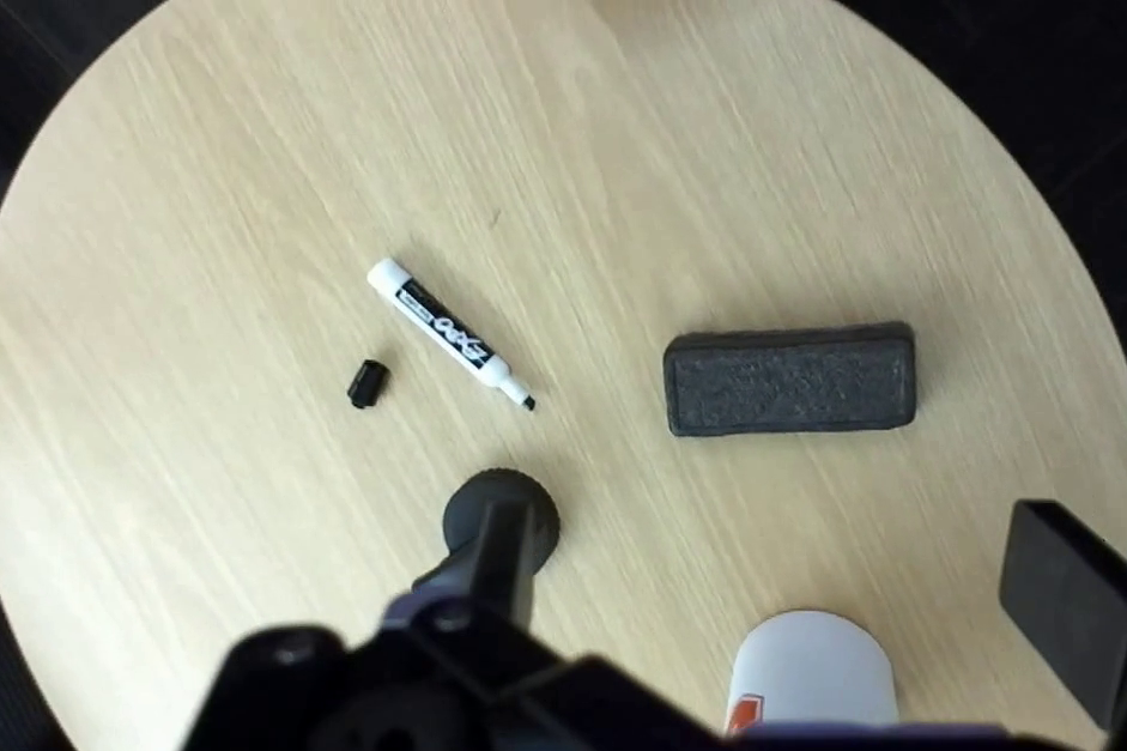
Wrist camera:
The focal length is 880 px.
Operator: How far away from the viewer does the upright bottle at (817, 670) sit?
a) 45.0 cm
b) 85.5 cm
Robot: a
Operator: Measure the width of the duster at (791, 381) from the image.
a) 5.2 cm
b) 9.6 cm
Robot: a
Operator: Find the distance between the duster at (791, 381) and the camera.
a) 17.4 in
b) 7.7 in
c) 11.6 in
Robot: a
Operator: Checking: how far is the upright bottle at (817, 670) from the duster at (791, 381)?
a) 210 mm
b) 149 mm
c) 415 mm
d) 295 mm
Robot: b
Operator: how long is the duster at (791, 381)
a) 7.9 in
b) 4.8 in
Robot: b
